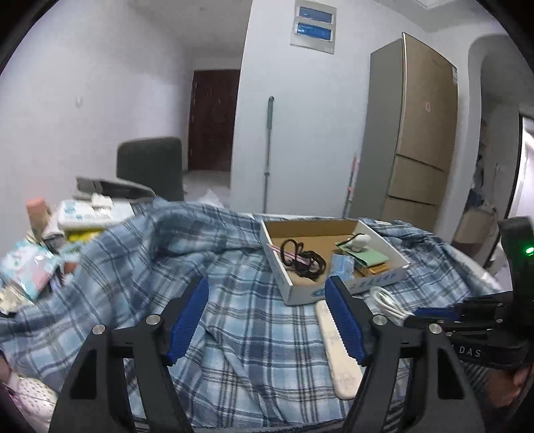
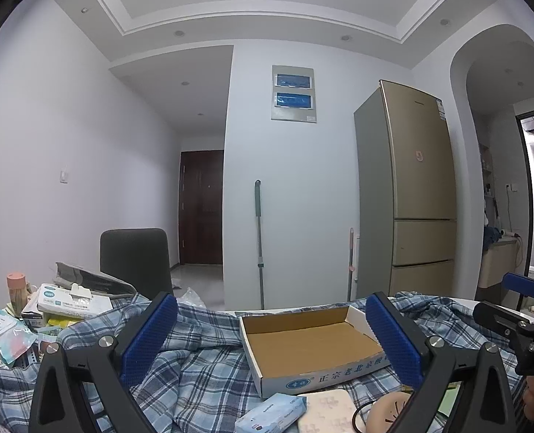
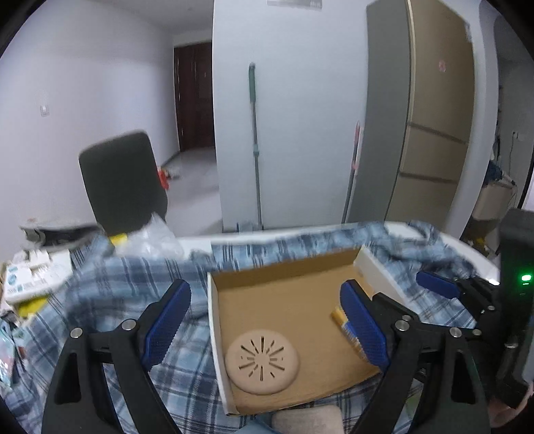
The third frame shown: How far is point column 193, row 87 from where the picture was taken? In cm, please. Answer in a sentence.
Point column 193, row 87 appears at a camera distance of 309.4 cm.

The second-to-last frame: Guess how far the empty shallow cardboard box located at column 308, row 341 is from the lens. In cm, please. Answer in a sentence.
The range from the camera to the empty shallow cardboard box located at column 308, row 341 is 36.3 cm.

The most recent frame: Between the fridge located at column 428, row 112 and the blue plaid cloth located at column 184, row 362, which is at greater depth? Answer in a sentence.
Between the fridge located at column 428, row 112 and the blue plaid cloth located at column 184, row 362, the object deeper in the scene is the fridge.

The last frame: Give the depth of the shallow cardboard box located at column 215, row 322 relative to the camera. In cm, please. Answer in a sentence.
The distance from the camera to the shallow cardboard box located at column 215, row 322 comes out to 21.4 cm.

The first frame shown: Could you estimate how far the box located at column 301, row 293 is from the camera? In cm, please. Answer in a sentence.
Along the camera's viewing axis, the box located at column 301, row 293 is 25.3 cm out.

